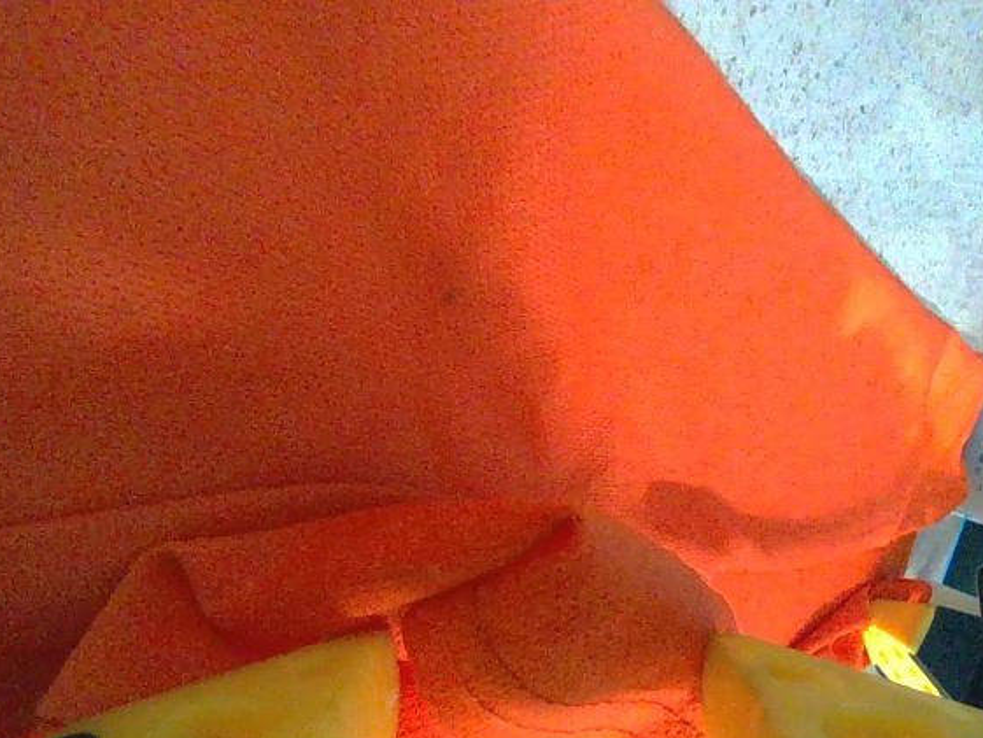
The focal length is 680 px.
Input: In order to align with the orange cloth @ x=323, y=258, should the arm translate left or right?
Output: left
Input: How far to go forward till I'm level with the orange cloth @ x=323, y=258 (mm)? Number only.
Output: 43
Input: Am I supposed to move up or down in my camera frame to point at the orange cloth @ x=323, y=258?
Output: up
